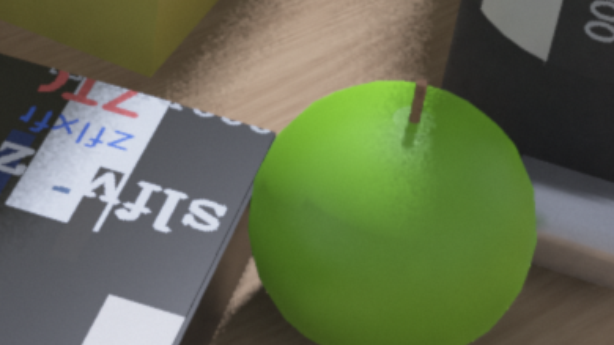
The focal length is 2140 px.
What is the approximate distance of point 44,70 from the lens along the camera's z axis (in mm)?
501

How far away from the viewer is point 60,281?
0.448 m

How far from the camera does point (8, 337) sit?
0.433 meters

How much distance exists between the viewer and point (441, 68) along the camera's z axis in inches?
22.49

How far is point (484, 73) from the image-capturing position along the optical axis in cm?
52.9

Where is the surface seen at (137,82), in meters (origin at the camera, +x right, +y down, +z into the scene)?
(-0.044, -0.023, 0.549)

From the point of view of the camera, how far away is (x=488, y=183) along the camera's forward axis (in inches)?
17.82

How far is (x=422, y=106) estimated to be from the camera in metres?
0.453

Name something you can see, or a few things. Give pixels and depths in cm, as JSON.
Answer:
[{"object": "plug", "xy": [592, 226], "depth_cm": 49.8}]

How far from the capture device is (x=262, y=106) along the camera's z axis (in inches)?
21.60
